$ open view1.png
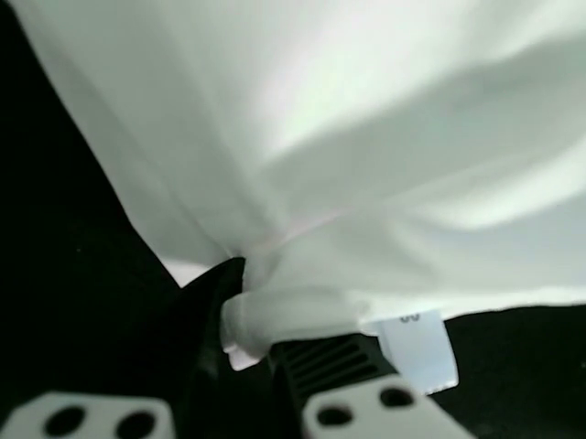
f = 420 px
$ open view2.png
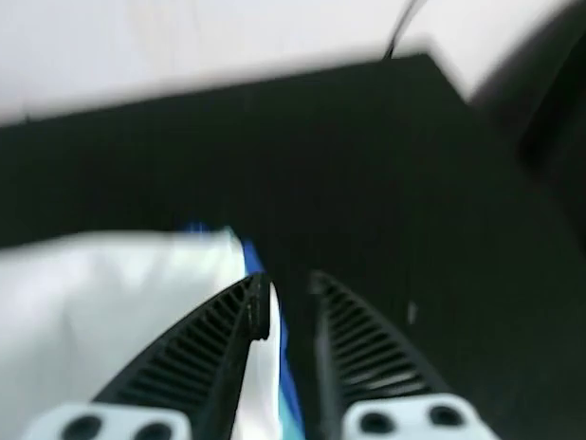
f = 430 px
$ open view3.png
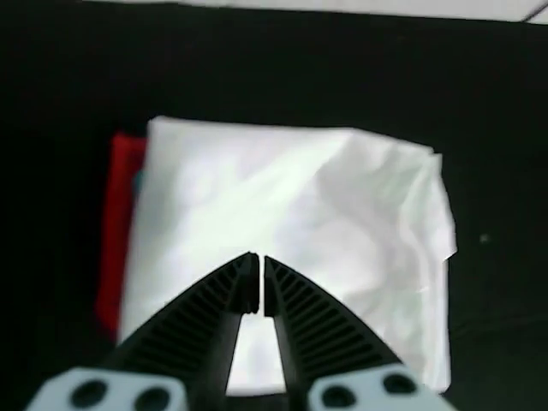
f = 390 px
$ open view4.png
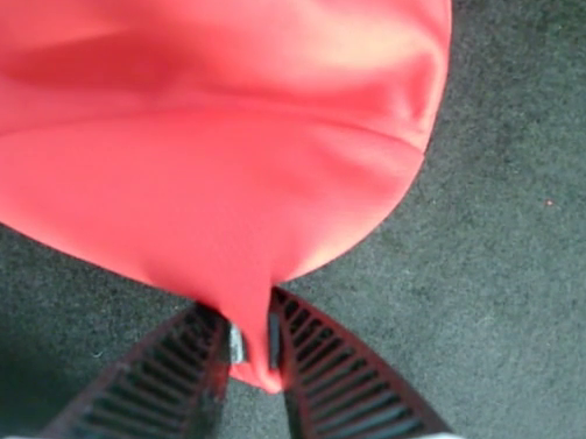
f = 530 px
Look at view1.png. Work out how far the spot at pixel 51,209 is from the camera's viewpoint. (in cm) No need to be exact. 13 centimetres
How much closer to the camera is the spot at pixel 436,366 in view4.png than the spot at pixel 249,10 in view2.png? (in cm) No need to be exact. 12 centimetres
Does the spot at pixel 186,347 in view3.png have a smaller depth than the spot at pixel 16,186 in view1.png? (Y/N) Y
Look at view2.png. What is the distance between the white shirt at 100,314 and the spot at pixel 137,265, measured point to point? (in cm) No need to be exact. 3 centimetres
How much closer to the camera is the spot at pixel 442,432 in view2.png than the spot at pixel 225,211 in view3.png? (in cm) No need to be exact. 19 centimetres
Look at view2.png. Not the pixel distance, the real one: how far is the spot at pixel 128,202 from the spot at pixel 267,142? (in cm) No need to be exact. 11 centimetres
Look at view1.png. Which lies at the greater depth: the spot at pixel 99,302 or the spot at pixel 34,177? the spot at pixel 99,302
